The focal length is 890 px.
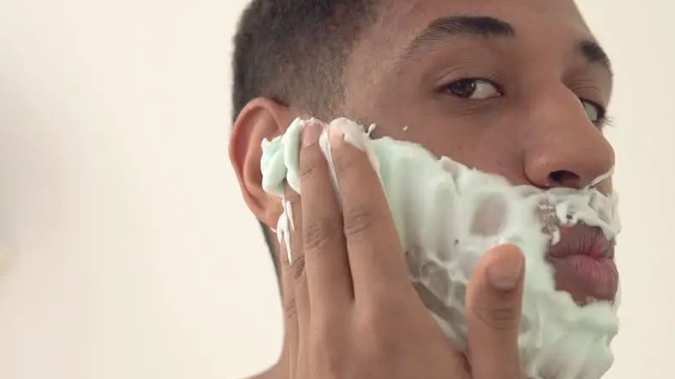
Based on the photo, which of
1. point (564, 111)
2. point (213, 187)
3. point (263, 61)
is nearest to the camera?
point (564, 111)

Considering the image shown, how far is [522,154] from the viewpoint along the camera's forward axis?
0.60 metres

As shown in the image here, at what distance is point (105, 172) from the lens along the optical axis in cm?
131

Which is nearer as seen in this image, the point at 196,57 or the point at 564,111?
the point at 564,111

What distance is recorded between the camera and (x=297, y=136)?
580 mm

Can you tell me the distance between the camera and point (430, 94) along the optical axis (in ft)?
2.07

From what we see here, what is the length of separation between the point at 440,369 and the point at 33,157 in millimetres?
1037

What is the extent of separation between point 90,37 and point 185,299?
421 millimetres

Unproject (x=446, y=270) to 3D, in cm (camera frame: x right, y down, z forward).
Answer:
(7, 5, 56)

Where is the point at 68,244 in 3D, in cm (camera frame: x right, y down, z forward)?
(-41, 8, 134)

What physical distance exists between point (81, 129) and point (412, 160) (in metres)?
0.87

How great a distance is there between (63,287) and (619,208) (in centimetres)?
81

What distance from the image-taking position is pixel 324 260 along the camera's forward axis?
0.53 metres

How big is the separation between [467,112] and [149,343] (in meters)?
0.81

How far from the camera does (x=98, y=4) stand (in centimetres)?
133

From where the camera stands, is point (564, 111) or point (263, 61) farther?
point (263, 61)

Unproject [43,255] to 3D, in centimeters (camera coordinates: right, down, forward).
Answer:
(-45, 10, 135)

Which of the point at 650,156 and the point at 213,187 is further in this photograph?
the point at 213,187

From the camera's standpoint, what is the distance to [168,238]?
1269 millimetres

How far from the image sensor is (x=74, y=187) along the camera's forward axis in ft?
4.37

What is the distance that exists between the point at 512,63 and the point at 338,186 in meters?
0.17

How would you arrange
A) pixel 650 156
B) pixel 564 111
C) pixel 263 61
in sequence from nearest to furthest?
1. pixel 564 111
2. pixel 263 61
3. pixel 650 156

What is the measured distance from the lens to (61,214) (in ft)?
4.40
